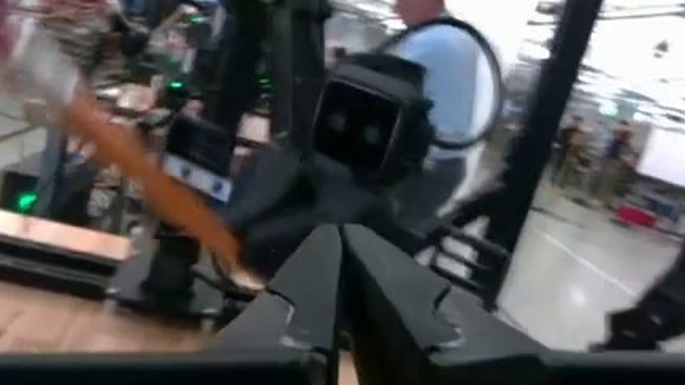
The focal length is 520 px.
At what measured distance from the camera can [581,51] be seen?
56.6 cm

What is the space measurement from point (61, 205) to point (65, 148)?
251 mm

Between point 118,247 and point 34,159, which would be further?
point 34,159

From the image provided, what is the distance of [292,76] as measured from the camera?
48.8cm

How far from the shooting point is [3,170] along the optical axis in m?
1.824

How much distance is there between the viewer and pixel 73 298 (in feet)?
1.791

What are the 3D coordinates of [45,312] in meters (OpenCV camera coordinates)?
(-0.304, 0.123, 0.507)

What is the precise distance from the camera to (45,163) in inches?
59.42

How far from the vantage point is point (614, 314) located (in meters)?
0.725

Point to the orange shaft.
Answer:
(135, 165)

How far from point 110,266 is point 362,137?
17.99 inches

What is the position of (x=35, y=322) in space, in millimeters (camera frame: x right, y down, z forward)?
(-302, 128, 489)

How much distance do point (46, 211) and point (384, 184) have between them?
1623 mm

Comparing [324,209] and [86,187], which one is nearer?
[324,209]

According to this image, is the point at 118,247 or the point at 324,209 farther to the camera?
the point at 118,247

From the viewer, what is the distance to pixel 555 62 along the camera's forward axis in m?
0.570

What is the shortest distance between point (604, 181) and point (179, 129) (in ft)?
17.059

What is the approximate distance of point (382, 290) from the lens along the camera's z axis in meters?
0.078
